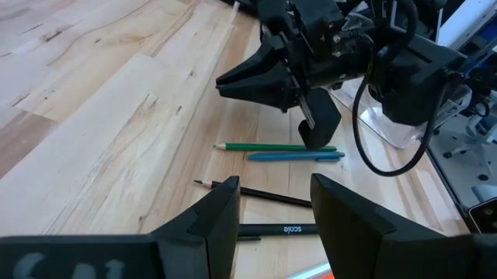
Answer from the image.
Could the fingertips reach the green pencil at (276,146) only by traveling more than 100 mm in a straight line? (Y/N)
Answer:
Y
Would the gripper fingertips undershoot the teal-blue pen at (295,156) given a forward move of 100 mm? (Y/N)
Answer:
Y
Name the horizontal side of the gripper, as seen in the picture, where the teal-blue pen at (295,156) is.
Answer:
right
